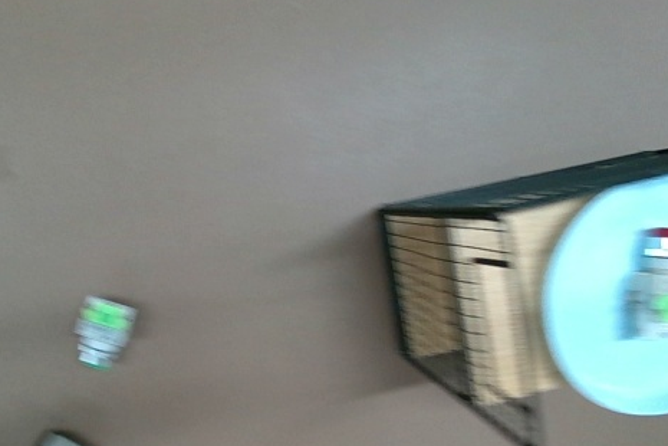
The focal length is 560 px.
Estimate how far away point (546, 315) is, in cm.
39.6
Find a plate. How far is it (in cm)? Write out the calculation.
Location: (632, 374)
Edge pixels: (637, 183), (637, 413)
Size in pixels = 413 - 183 = 230 px
Real size: about 17.6 cm
Distance from the camera = focal length * real size / size in pixels = 560 * 17.6 / 230 = 42.9 cm
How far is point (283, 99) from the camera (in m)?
0.532
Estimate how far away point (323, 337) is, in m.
0.571
